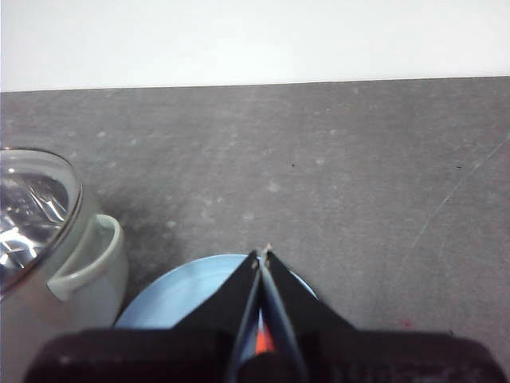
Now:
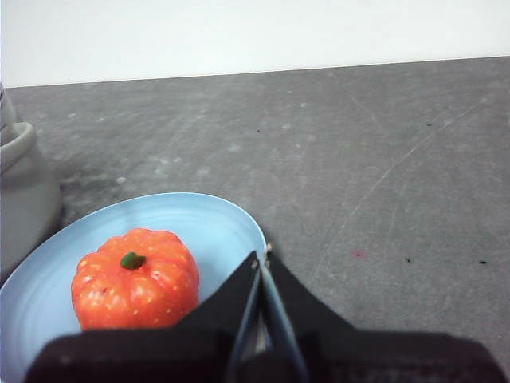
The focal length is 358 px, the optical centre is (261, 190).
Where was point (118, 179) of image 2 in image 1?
[168, 224]
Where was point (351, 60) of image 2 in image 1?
[374, 73]
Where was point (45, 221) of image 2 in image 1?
[122, 290]
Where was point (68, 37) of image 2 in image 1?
[87, 43]
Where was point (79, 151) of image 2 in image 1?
[121, 184]
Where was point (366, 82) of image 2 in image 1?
[393, 104]
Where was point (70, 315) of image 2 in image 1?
out of view
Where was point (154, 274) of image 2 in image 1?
hidden
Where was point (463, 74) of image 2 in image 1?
[488, 99]
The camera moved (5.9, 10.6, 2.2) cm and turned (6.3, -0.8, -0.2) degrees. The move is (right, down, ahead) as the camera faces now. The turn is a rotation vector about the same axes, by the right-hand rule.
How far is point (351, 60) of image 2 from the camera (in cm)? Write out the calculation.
In image 1: (374, 73)
Lens distortion: small
Corrected for the turn = (374, 73) rotated by (-6.3, 0.8, 0.2) degrees = (376, 115)
Disparity in y = 115 - 60 = 55 px
Pixels from centre = 115 - 190 = -75 px
Depth = (focal length * move down - pixels from centre * move ahead) / disparity = (358 * 10.6 - (-75) * 2.2) / 55 = (3794.8 - (-165)) / 55 = 3959.8 / 55 = 72.0 cm
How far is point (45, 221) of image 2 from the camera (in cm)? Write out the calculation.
In image 1: (122, 290)
Lens distortion: small
Corrected for the turn = (122, 290) rotated by (-6.3, 0.8, 0.2) degrees = (122, 333)
Disparity in y = 333 - 221 = 112 px
Pixels from centre = 333 - 190 = 143 px
Depth = (focal length * move down - pixels from centre * move ahead) / disparity = (358 * 10.6 - 143 * 2.2) / 112 = (3794.8 - 314.6) / 112 = 3480.2 / 112 = 31.1 cm
